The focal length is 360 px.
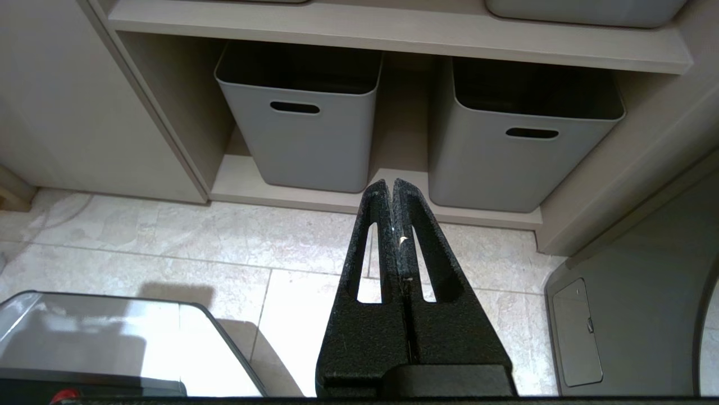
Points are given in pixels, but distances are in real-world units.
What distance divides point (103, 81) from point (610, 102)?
2.499 ft

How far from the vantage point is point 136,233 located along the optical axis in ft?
2.60

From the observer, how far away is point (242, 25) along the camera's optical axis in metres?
0.45

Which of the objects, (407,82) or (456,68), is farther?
(407,82)

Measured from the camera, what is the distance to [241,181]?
82.4cm

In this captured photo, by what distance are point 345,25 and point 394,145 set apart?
18.02 inches

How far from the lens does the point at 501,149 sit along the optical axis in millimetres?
600

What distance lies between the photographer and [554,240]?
74.3cm

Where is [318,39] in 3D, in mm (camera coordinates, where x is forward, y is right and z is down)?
(452, -53, -201)

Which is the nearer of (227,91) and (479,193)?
(227,91)

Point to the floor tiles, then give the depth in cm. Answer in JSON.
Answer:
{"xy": [168, 241], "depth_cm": 78.4}

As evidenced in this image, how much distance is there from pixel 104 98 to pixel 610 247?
32.41 inches

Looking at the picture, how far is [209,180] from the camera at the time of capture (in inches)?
31.13

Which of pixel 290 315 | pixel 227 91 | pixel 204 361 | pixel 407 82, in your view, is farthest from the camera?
pixel 407 82

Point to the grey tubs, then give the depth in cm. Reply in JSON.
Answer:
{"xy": [296, 118], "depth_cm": 59.9}

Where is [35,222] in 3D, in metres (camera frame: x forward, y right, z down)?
(0.800, -0.723, 0.047)

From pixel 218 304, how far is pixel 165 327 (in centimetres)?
27.5

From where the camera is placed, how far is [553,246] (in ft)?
2.51

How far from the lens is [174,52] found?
1.966 feet
